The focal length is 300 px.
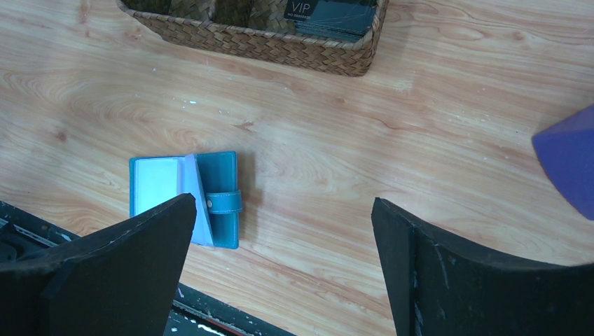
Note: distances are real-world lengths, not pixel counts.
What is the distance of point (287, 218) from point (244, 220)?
2.02 inches

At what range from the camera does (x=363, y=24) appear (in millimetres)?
300

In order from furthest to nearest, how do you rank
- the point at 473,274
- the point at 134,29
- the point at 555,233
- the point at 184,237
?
the point at 134,29 → the point at 555,233 → the point at 184,237 → the point at 473,274

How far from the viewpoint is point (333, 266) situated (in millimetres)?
324

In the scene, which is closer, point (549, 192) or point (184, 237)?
point (184, 237)

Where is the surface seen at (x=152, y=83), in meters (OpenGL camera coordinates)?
(-0.178, 0.104, -0.376)

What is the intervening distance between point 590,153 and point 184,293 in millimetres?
424

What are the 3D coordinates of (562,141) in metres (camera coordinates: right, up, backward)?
(0.233, 0.021, -0.258)

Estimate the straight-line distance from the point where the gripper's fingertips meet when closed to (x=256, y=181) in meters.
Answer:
0.20

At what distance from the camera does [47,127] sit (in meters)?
0.41

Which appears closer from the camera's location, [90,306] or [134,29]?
[90,306]

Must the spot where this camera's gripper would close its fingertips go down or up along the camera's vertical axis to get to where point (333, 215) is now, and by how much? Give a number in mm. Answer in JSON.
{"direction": "down", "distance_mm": 35}

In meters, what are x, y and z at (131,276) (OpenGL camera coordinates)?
(-0.050, -0.034, -0.092)

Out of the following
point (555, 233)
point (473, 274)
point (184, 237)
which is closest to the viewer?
point (473, 274)

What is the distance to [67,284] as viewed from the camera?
6.7 cm

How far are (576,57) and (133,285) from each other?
39.8 centimetres

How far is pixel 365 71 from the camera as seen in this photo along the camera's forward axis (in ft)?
1.04

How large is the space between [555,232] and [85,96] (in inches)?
22.08

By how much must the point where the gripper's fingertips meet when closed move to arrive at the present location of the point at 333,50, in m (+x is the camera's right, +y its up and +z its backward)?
(0.041, 0.120, -0.116)

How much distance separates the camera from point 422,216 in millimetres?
307

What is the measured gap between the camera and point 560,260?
0.28 m

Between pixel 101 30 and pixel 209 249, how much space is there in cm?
32.1

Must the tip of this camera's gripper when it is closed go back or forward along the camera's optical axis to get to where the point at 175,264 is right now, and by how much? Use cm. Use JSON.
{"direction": "back", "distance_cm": 2.5}

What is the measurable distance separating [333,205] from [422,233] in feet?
0.77

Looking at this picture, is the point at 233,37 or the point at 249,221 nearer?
the point at 233,37

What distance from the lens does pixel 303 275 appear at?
1.081 feet

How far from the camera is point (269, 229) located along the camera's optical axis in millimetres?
339
